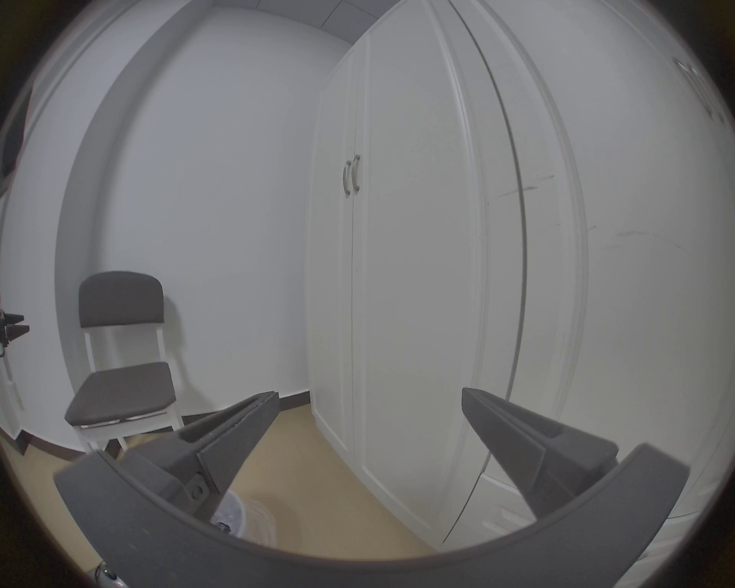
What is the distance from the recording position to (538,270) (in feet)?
0.630

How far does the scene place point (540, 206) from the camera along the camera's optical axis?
0.590 ft

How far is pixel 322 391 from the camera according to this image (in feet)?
2.493

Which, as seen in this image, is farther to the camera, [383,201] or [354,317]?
[354,317]

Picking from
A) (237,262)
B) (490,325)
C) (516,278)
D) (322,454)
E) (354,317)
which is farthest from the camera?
(237,262)

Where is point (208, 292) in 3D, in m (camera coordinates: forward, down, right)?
(0.764, -0.012, -0.741)

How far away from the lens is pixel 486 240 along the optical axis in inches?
9.61

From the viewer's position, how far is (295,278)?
102.2 cm

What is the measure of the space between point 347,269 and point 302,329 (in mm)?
662

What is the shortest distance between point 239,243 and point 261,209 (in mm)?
204

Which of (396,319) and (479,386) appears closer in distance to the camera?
(479,386)

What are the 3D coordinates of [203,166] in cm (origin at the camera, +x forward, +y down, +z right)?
(66.5, -61.4, -78.4)

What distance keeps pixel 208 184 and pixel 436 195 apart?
3.337 ft

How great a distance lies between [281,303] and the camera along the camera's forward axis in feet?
3.244

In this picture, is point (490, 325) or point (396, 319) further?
point (396, 319)

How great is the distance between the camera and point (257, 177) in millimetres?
836

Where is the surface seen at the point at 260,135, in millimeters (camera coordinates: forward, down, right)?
(799, -852, -574)

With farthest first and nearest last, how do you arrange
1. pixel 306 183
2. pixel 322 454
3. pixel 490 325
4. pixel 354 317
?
1. pixel 306 183
2. pixel 322 454
3. pixel 354 317
4. pixel 490 325

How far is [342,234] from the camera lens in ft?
1.841

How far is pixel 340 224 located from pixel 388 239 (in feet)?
0.722

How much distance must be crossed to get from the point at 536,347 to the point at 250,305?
3.454 ft

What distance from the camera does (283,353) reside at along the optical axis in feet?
3.316

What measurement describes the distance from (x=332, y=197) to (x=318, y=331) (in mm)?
482
